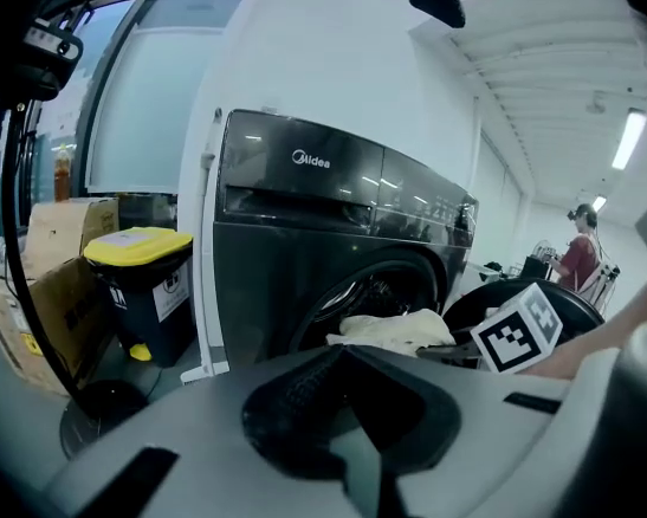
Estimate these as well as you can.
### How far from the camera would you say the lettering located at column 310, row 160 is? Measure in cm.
About 19.9 cm

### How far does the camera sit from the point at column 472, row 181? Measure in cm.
About 143.6 cm

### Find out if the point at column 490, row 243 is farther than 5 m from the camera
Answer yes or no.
No

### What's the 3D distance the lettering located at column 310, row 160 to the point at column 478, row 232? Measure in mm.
About 2962 mm

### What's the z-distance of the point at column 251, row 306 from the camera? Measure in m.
About 0.236 m

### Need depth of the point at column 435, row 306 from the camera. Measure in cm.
About 43.0 cm

